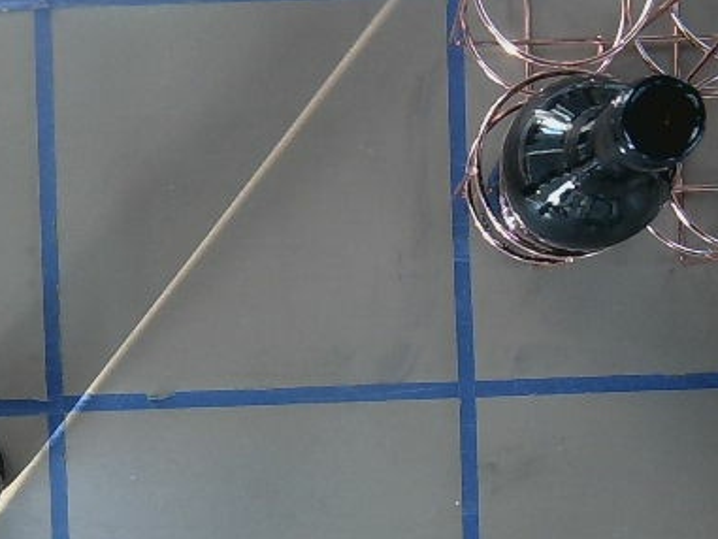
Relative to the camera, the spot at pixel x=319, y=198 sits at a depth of 52.2 centimetres.
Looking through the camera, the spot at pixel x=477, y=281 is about 51.4 centimetres away.
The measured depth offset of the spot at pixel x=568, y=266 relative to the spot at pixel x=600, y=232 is 16.1 centimetres.
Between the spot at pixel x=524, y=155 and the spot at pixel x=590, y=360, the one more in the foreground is the spot at pixel x=524, y=155.
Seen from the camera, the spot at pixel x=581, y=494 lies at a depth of 50.5 centimetres.
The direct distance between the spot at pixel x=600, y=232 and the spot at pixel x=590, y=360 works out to 17.8 centimetres.
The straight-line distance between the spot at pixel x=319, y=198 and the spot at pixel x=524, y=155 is 19.1 centimetres.
